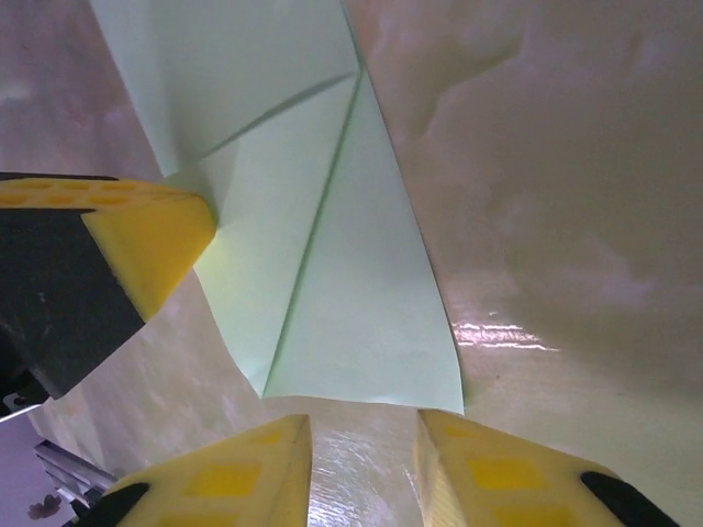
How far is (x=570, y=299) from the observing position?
0.096 metres

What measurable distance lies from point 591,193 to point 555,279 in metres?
0.021

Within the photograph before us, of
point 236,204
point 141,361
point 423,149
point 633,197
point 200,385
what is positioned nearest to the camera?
point 633,197

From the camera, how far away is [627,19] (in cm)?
7.3

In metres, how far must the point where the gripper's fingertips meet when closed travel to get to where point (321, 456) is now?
0.097

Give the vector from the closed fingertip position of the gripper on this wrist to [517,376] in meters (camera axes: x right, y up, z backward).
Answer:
(0.041, 0.007, -0.018)

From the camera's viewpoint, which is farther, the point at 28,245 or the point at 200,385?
the point at 200,385

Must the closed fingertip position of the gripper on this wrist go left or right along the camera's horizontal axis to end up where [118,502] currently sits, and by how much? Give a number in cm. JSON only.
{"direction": "left", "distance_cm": 3.5}

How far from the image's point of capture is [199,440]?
0.252m

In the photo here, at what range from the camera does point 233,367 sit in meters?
0.195

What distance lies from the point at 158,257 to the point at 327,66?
0.241 ft

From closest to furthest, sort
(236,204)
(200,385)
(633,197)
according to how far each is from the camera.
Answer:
(633,197) → (236,204) → (200,385)

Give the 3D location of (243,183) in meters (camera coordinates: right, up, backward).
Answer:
(-0.038, 0.027, -0.146)

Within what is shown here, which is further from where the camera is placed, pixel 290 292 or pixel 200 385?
pixel 200 385

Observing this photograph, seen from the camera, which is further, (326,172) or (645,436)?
(326,172)

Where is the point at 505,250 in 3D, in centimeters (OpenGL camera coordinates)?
(3.6, 0.3, -10.1)

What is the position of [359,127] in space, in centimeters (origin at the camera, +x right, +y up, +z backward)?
(0.1, 3.6, -11.1)

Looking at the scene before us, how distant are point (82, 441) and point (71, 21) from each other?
42.1 centimetres

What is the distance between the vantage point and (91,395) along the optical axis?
35.2 cm

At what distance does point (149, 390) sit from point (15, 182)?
174 millimetres

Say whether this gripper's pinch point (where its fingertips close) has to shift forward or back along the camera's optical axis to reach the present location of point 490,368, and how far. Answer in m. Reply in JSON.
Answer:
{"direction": "forward", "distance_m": 0.022}

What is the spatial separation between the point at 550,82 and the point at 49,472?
80.4 cm

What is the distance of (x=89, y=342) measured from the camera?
0.120 metres

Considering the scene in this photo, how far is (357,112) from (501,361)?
7.5 cm

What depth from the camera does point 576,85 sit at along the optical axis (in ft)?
0.265

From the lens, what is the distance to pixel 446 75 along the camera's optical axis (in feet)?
0.308

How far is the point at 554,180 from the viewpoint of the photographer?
8.9 cm
